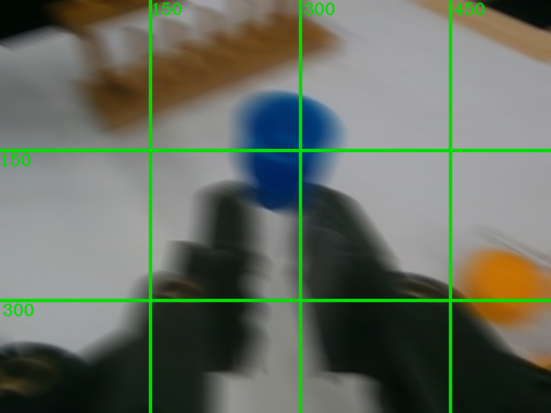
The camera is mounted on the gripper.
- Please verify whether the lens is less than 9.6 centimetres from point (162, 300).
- Yes.
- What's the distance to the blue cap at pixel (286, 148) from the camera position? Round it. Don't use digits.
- Seven centimetres.
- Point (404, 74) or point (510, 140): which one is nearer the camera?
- Point (510, 140).
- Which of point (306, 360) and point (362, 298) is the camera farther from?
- Point (306, 360).
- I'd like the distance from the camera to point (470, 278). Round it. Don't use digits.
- Fourteen centimetres.
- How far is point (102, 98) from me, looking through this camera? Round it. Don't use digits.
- Thirty-five centimetres.
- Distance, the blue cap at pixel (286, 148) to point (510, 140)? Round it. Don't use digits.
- Thirty-five centimetres.
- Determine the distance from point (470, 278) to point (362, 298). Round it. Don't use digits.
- Seven centimetres.
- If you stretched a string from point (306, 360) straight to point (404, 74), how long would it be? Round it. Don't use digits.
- Twenty-nine centimetres.
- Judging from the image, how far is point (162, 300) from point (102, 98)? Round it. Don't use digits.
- Thirty-three centimetres.
